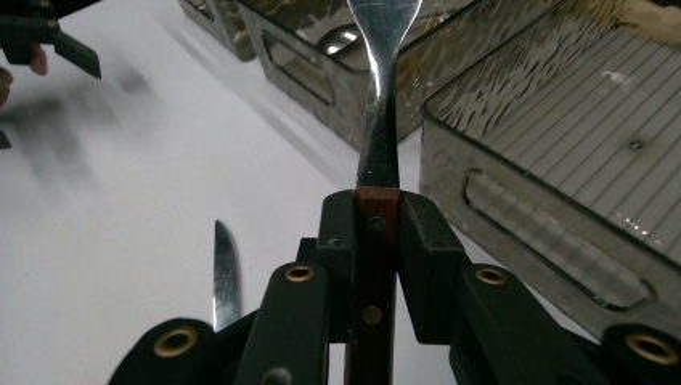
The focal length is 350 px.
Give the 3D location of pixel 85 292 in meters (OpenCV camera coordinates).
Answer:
(-0.165, 0.065, 0.225)

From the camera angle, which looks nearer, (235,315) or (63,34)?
(235,315)

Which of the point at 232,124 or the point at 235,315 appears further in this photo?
the point at 232,124

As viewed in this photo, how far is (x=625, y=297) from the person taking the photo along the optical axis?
0.174 m

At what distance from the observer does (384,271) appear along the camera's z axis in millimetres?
90

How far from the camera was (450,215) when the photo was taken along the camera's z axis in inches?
8.22

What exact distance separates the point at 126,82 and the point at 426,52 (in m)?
0.312

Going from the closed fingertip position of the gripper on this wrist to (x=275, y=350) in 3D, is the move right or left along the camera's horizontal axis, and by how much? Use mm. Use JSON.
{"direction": "left", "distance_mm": 18}

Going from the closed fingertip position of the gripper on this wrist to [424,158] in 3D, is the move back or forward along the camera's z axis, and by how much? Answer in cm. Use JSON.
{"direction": "forward", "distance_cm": 7.9}

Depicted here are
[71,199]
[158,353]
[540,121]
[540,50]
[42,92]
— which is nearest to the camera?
[158,353]

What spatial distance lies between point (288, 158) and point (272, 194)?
0.112 feet

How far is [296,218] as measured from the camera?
0.232 metres

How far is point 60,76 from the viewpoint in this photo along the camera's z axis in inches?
15.12

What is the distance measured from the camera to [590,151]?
229 millimetres

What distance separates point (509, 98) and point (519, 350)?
22.8 cm

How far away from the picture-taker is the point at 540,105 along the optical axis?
257 millimetres

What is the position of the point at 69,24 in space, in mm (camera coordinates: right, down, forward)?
(-353, -219, 453)

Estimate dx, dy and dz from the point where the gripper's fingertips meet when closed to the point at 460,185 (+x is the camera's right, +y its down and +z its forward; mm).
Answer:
(53, -10, 69)

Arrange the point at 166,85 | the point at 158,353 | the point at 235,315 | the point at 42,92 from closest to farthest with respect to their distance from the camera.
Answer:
the point at 158,353, the point at 235,315, the point at 166,85, the point at 42,92

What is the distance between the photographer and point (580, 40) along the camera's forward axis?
26.1 cm

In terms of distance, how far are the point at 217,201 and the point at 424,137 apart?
154 mm

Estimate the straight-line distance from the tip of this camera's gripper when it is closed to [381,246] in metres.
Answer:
0.023

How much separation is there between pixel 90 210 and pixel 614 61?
0.423 m

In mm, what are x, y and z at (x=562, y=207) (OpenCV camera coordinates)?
(85, 6, 133)

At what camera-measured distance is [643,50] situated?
0.275 m

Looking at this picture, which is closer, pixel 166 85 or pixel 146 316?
pixel 146 316

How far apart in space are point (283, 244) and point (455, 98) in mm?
134
